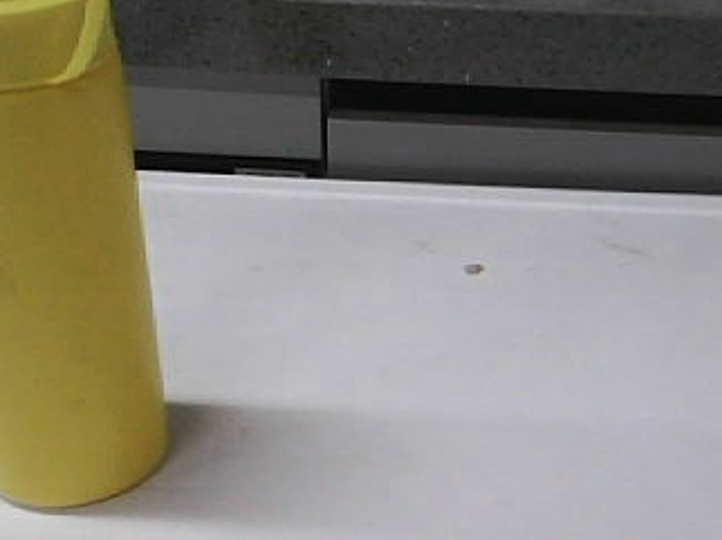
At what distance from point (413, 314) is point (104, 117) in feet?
0.638

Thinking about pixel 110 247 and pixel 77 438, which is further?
pixel 77 438

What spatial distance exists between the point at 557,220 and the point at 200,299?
0.183 meters

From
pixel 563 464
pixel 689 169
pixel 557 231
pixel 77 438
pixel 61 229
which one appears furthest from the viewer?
pixel 689 169

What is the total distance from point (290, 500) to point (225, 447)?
0.038 meters

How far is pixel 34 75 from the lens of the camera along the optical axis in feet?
0.962

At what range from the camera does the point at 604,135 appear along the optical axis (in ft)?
1.879

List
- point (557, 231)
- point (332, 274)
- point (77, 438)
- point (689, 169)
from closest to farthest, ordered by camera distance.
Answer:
point (77, 438) < point (332, 274) < point (557, 231) < point (689, 169)

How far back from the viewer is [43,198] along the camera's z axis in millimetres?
308

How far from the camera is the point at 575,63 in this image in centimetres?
53.8

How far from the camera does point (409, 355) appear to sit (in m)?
0.445

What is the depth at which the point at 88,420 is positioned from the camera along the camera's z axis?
34.9 cm

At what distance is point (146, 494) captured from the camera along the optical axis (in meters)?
0.369

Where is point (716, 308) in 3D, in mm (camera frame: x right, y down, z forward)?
(155, 16, 473)

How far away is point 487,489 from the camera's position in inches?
14.59

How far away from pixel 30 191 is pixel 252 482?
127 mm

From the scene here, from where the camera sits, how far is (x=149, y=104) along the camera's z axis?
594 millimetres

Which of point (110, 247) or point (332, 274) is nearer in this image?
point (110, 247)

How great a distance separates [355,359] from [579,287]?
4.51 inches

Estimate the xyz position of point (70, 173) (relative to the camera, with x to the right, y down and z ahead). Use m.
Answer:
(-0.079, -0.026, 0.309)

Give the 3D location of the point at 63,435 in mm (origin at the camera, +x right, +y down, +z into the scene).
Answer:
(-92, 52, 348)

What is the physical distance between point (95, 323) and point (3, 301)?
2.7cm

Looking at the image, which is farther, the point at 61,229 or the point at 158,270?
the point at 158,270
